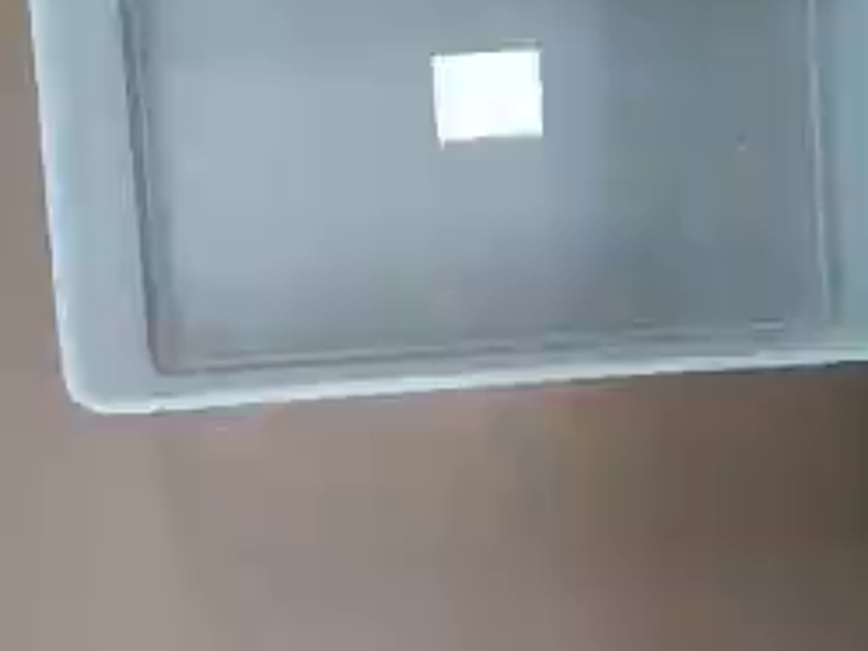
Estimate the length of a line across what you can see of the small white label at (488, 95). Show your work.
True size: about 4.6 cm
Edges: (434, 99), (542, 92)
Size in the image = sqrt((542 - 434)^2 + (99 - 92)^2) = 108 px
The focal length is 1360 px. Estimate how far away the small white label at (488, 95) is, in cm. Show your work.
Distance from the camera = focal length * true size / size in the image = 1360 * 4.6 / 108 = 57.9 cm
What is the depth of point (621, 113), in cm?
58.0
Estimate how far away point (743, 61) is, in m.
0.578
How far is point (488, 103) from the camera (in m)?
0.579
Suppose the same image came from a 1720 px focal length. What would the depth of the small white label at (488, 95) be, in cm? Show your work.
Distance from the camera = focal length * true size / size in the image = 1720 * 4.6 / 108 = 73.3 cm
